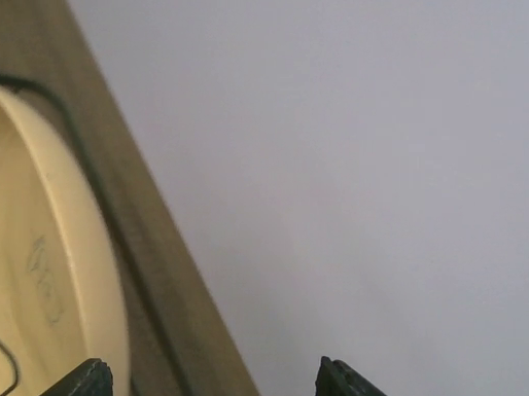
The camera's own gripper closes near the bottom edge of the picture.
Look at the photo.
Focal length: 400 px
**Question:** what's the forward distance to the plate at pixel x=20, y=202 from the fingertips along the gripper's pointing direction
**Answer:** 5.1 inches

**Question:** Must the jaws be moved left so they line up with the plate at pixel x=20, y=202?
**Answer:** Yes

